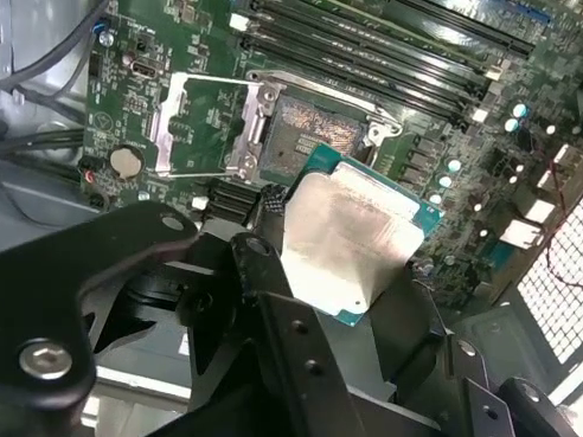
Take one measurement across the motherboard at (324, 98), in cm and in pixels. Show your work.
Real size ≈ 29.9 cm
Edges: (102, 32), (570, 173)
Size in pixels = √((570 − 102)² + (173 − 32)²) = 489 px
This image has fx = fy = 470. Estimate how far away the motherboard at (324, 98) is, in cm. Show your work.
Distance from the camera = focal length × real size ÷ size in pixels = 470 × 29.9 ÷ 489 = 28.7 cm
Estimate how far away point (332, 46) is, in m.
0.271
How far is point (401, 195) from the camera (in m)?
0.139
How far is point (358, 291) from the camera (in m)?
0.156
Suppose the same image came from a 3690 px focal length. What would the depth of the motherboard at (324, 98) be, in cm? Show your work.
Distance from the camera = focal length × real size ÷ size in pixels = 3690 × 29.9 ÷ 489 = 225.6 cm
